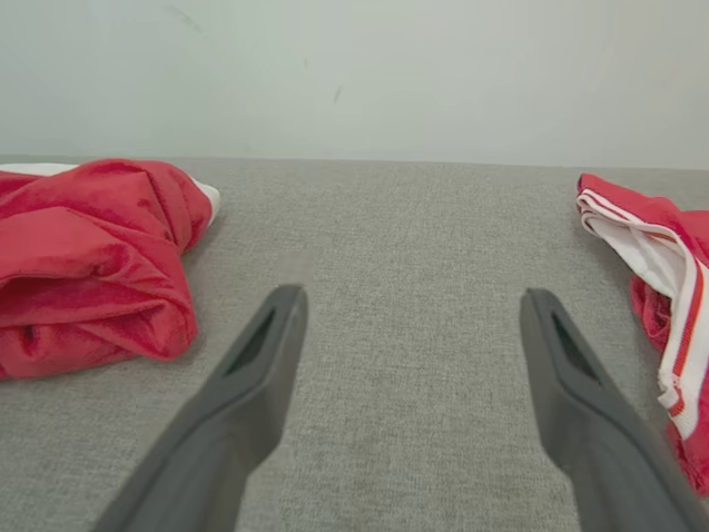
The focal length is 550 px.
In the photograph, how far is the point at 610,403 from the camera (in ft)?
0.250

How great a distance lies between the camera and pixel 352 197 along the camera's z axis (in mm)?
367

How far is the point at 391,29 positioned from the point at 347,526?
1.634 feet

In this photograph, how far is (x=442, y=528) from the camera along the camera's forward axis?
0.186 metres

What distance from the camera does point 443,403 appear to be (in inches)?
8.76

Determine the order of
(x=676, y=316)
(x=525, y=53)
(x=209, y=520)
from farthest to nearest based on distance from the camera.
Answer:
(x=525, y=53) → (x=676, y=316) → (x=209, y=520)

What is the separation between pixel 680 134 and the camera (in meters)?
0.554

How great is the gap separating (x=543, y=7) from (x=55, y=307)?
49.8cm

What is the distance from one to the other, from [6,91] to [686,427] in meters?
0.790

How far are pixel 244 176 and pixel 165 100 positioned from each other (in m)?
0.309

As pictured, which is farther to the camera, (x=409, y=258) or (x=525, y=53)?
(x=525, y=53)

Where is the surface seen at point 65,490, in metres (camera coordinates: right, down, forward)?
(-0.100, 0.078, 0.209)

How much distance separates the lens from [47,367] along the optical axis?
0.239 metres

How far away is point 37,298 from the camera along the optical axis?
22.9 centimetres

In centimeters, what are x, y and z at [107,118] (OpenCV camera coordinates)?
(-29.6, -17.8, 68.8)

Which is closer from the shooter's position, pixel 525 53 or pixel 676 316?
pixel 676 316

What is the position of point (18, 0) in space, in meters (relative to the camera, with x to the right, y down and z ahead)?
(-0.372, -0.295, 0.625)

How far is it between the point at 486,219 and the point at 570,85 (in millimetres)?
310

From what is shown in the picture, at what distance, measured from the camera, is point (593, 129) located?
1.874ft

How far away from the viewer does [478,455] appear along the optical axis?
0.204 meters

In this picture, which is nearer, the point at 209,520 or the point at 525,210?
the point at 209,520

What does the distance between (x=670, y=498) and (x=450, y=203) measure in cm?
29.7

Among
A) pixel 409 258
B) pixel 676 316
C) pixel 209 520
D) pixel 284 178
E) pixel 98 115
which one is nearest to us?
pixel 209 520
